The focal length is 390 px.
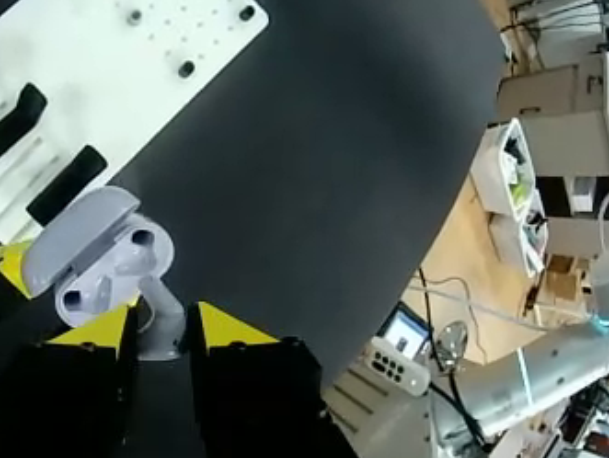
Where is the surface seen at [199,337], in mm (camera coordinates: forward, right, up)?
(96, -25, -29)

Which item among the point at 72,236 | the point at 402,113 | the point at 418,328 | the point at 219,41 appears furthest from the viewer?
the point at 418,328

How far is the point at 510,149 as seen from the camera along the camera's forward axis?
1.540 metres

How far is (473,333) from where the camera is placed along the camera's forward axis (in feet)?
6.109

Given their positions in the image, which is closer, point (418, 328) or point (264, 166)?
point (264, 166)

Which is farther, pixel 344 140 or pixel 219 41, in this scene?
pixel 344 140

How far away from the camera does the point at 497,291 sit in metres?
1.912

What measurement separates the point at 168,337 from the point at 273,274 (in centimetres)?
25.7

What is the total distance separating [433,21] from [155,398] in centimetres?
54.0

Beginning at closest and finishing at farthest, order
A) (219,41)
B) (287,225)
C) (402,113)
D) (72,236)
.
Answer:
(72,236) → (219,41) → (287,225) → (402,113)

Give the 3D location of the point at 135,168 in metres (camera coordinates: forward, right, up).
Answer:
(0.275, -0.128, 0.046)

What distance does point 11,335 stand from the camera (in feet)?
0.776

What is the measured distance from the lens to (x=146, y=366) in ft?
0.987

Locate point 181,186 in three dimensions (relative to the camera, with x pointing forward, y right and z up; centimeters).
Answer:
(29.7, -9.8, 3.3)

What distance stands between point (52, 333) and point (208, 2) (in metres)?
0.308

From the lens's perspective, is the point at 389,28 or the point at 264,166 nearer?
the point at 264,166

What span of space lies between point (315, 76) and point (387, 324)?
2.571 ft

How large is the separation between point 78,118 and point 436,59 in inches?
16.91

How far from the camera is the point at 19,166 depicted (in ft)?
0.725

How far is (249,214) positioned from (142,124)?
11.9 centimetres

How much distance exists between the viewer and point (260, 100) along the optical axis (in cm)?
32.5

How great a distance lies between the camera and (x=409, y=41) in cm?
42.5

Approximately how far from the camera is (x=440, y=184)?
474 millimetres
